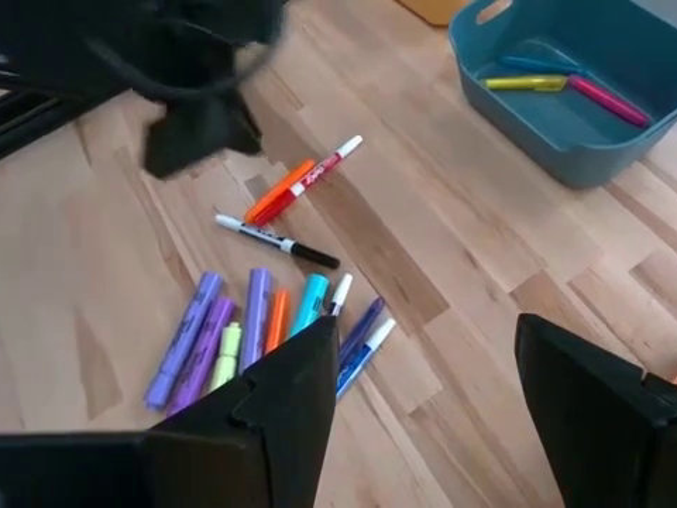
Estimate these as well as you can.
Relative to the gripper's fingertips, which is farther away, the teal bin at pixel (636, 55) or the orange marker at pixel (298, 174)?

the teal bin

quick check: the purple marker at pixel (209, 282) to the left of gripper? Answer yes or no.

yes

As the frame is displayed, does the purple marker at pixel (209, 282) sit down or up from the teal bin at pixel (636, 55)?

down

